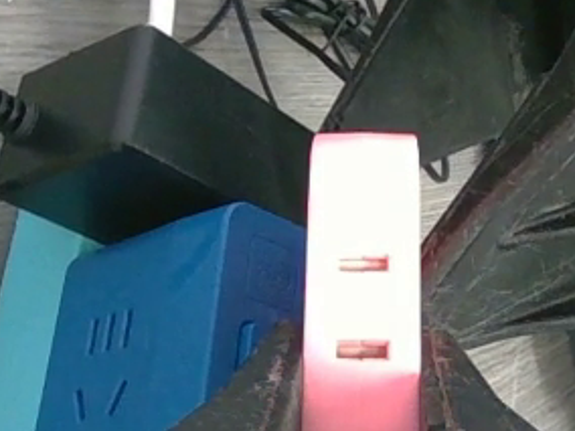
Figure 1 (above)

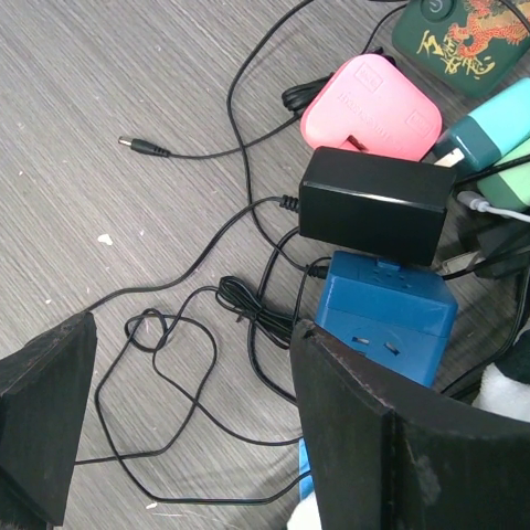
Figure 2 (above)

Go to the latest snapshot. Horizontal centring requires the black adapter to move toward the left.
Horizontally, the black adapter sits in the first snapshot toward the left.
